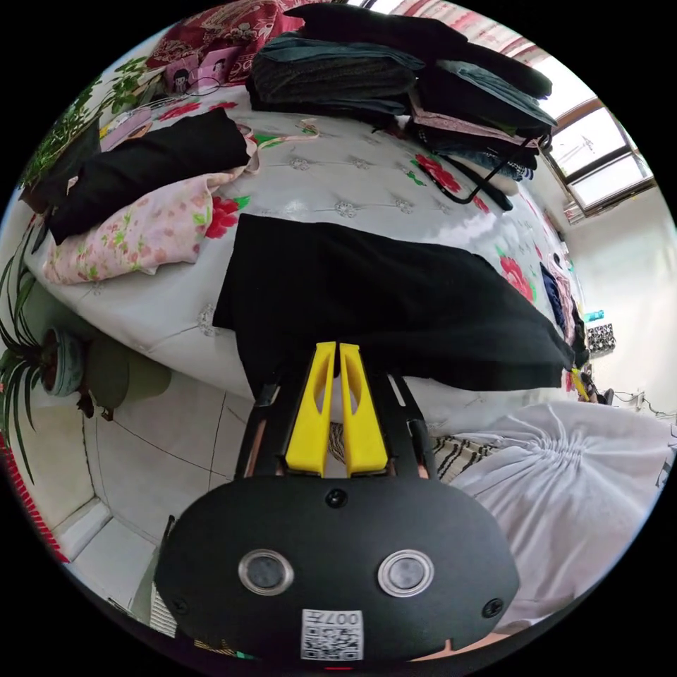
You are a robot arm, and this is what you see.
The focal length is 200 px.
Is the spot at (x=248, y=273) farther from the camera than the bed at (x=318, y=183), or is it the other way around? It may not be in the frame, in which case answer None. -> the bed at (x=318, y=183)
